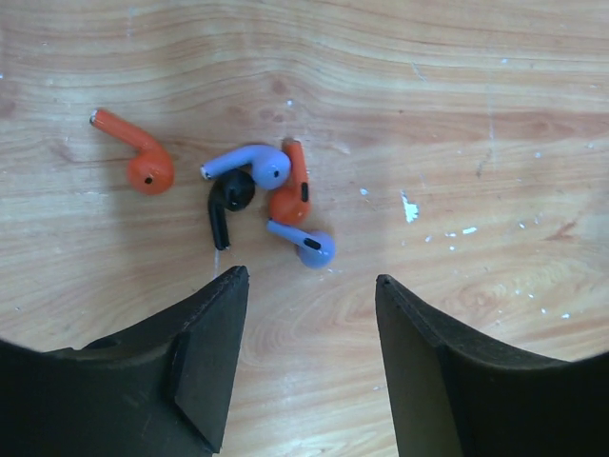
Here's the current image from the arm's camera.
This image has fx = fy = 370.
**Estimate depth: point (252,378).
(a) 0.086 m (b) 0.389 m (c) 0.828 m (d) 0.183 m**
(d)

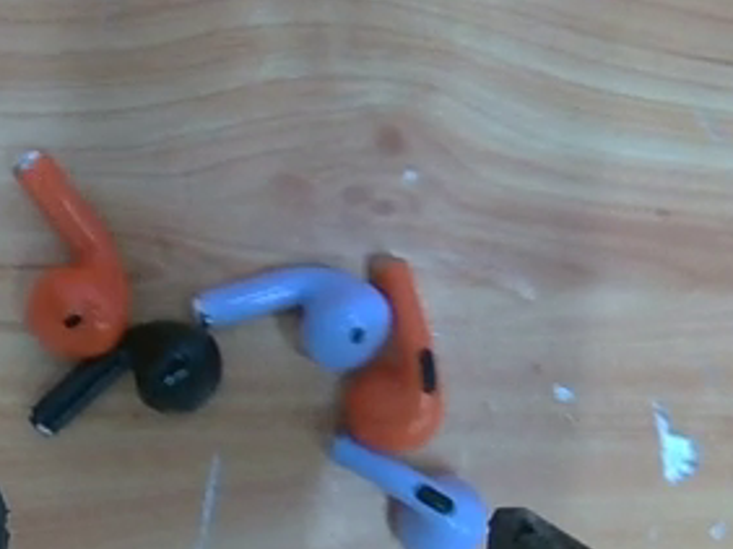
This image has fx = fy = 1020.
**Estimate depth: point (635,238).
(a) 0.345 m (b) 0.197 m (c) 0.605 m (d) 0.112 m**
(b)

